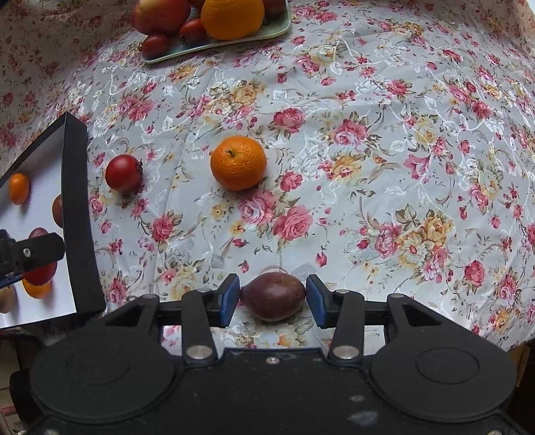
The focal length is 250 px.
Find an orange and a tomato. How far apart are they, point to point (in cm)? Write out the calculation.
Orange: pixel (238, 162), depth ~ 16.3 cm
Tomato: pixel (125, 169), depth ~ 17.9 cm
Gap across the image ~ 10.0 cm
Depth gap = 17.9 - 16.3 = 1.6 cm
Total distance = sqrt(gap across the image**2 + depth gap**2) = sqrt(10.0**2 + 1.6**2) = 10.1 cm
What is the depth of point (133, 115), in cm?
21.7
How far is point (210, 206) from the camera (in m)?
0.188
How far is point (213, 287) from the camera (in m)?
0.179
